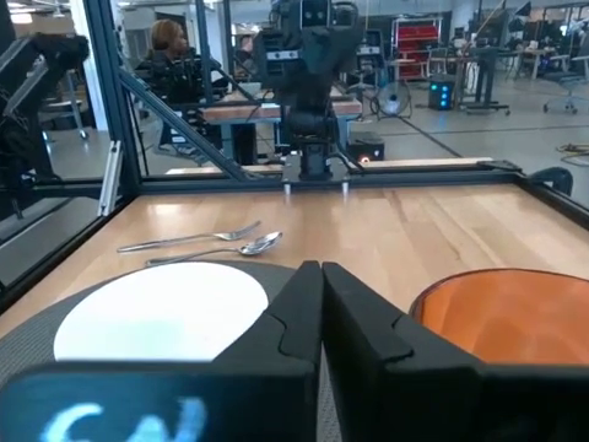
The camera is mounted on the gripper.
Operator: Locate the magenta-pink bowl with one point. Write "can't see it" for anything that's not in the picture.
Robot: can't see it
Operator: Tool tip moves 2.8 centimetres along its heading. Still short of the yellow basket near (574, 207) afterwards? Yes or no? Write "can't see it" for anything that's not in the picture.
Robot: can't see it
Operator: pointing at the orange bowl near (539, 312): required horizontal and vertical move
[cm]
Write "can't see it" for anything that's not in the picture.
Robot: right: 9.6 centimetres, then down: 3.8 centimetres
